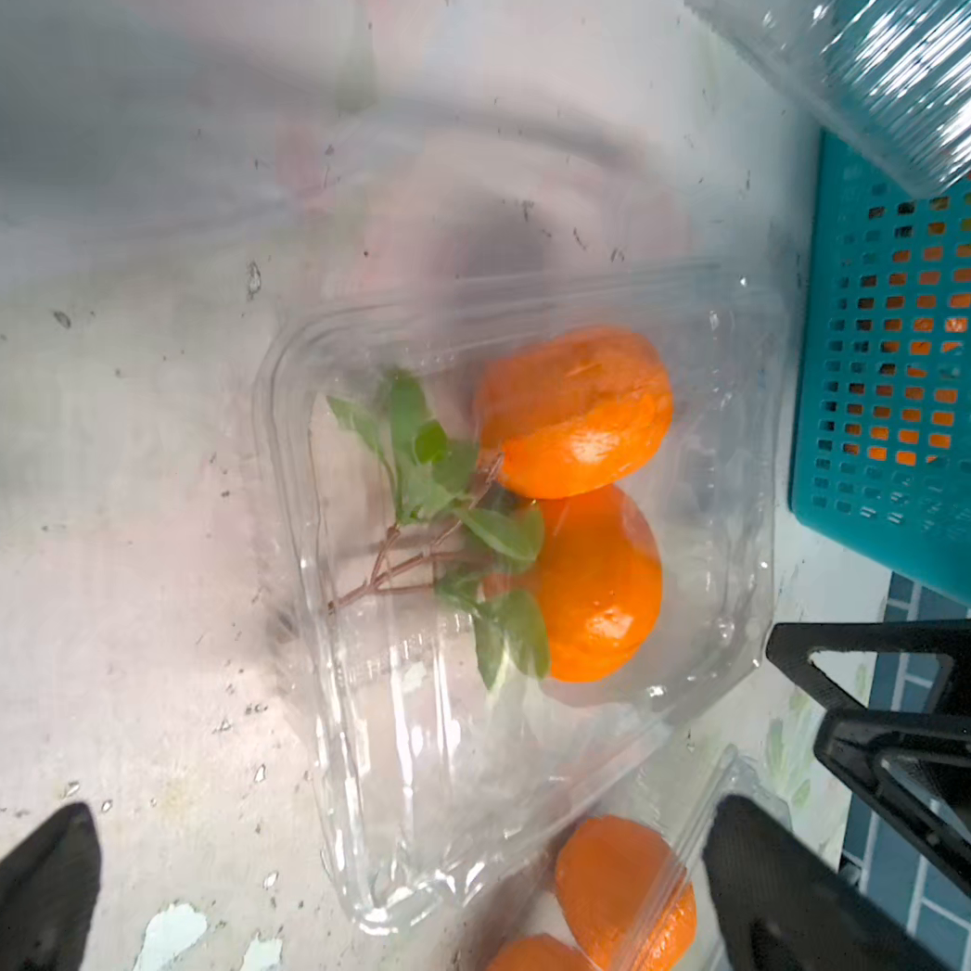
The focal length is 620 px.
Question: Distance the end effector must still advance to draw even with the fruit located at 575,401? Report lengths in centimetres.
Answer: 13.1 cm

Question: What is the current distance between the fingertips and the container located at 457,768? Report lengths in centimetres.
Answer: 16.0 cm

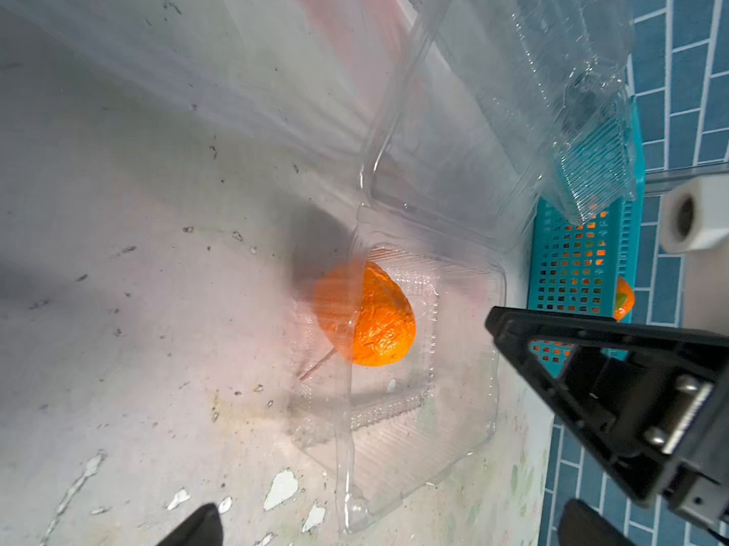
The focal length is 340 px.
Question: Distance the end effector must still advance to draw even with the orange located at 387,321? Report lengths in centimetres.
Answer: 8.5 cm

